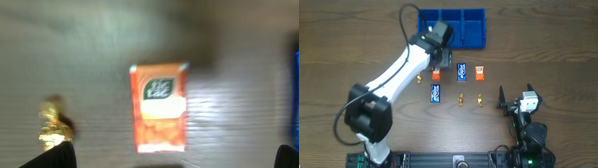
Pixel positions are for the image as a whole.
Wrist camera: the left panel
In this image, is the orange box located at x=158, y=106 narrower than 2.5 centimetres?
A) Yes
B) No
B) No
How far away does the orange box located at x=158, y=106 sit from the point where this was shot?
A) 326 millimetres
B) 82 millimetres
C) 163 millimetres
C) 163 millimetres
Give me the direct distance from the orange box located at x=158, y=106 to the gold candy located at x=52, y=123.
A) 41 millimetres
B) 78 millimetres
B) 78 millimetres
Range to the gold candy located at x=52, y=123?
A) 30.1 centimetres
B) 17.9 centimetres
B) 17.9 centimetres
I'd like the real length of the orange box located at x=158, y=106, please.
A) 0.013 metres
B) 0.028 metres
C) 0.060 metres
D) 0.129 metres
C) 0.060 metres
